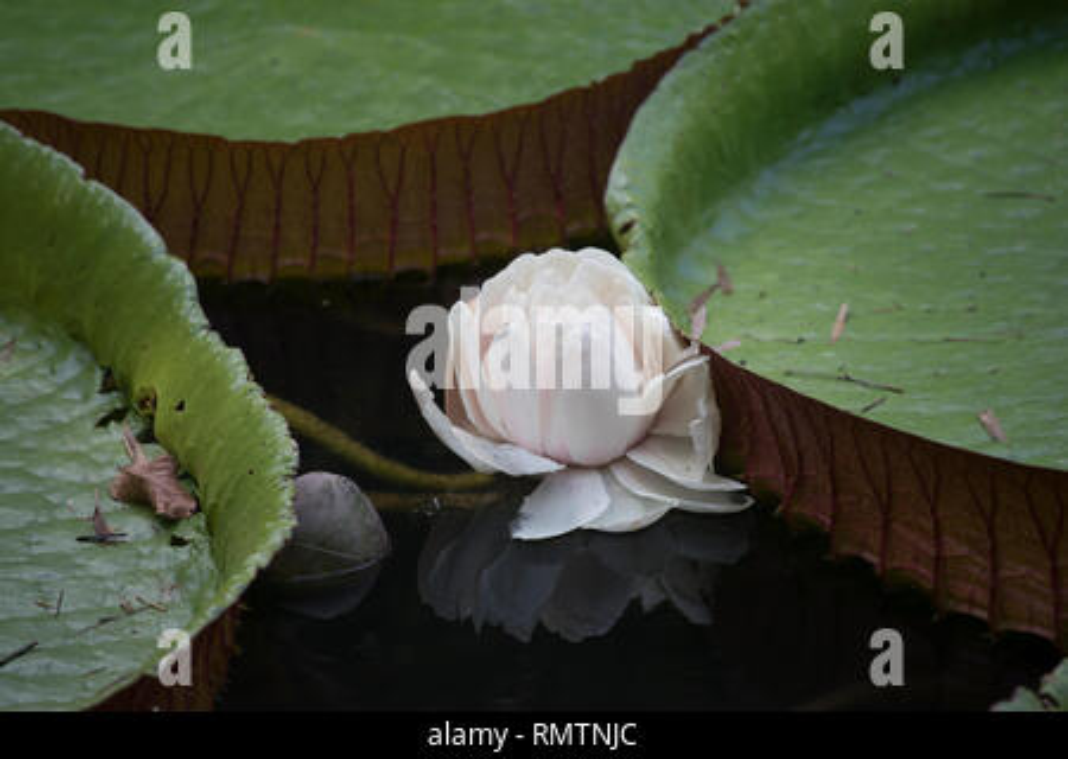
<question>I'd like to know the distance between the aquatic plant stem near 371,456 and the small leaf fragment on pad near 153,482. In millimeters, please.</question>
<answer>Close to 184 mm.</answer>
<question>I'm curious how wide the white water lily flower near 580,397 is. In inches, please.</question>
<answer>Roughly 9.3 in.</answer>
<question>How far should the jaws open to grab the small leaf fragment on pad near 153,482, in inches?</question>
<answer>Close to 1.5 in.</answer>
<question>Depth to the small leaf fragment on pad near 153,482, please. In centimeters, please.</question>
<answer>Depth: 132.7 cm.</answer>
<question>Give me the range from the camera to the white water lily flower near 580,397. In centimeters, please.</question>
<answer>The white water lily flower near 580,397 sits about 135.6 cm away.</answer>
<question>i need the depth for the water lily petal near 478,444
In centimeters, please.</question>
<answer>Looks like 139.1 cm.</answer>
